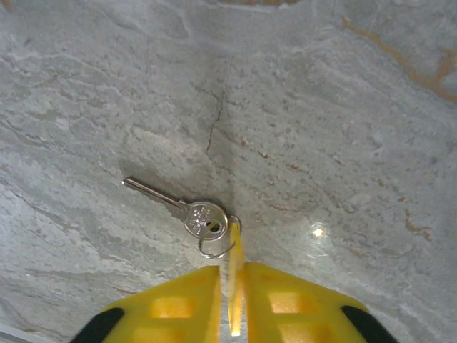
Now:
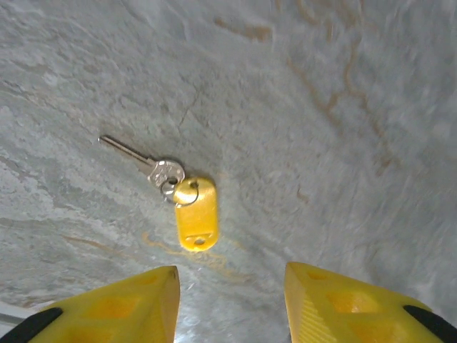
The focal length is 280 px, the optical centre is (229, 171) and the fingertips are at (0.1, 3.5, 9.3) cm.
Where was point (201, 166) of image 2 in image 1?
[247, 199]
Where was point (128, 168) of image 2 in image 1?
[161, 210]
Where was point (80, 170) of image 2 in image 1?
[114, 217]
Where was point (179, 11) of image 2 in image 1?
[171, 1]
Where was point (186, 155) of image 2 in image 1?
[225, 187]
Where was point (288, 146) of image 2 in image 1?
[375, 154]
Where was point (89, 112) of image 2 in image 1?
[106, 152]
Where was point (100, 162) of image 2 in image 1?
[131, 207]
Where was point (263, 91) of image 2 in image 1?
[314, 79]
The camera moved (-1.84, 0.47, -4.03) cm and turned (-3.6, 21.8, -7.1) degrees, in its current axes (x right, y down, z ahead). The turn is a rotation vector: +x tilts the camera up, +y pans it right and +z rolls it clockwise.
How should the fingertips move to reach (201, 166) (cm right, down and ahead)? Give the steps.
Match in image 1: (247, 199)
Lens distortion: small
Without the rotation = (247, 199) rotated by (3.6, -21.8, 7.1) degrees = (135, 177)
Disparity in x = 135 - 201 = -66 px
Pixels from centre = 135 - 229 = -94 px
Depth = (focal length · move right - pixels from centre · move ahead) / disparity = (280 · (-1.84) - (-94) · (-4.03)) / (-66) = (-515.2 - 378.82) / (-66) = -894.02 / (-66) = 13.5 cm
Right of the camera = (x - centre x) · depth / focal length = (201 - 229) · 13.5 / 280 = -1.4 cm
Down from the camera = (y - centre y) · depth / focal length = (166 - 171) · 13.5 / 280 = -0.2 cm
Offset = (right, down, depth) - fingertips = (-1.4, -0.2, 13.5) - (0.1, 3.5, 9.3) = (-1.5, -3.7, 4.2) cm
Between the fingers? no
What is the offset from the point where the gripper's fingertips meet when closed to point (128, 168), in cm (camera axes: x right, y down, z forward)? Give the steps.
Match in image 1: (161, 210)
Lens distortion: small
Without the rotation = (161, 210) rotated by (3.6, -21.8, 7.1) degrees = (26, 180)
Disparity in x = 26 - 128 = -102 px
Pixels from centre = 26 - 229 = -203 px
Depth = (focal length · move right - pixels from centre · move ahead) / disparity = (280 · (-1.84) - (-203) · (-4.03)) / (-102) = (-515.2 - 818.09) / (-102) = -1333.29 / (-102) = 13.1 cm
Right of the camera = (x - centre x) · depth / focal length = (128 - 229) · 13.1 / 280 = -4.7 cm
Down from the camera = (y - centre y) · depth / focal length = (168 - 171) · 13.1 / 280 = -0.1 cm
Offset = (right, down, depth) - fingertips = (-4.7, -0.1, 13.1) - (0.1, 3.5, 9.3) = (-4.8, -3.6, 3.8) cm
Between the fingers? no
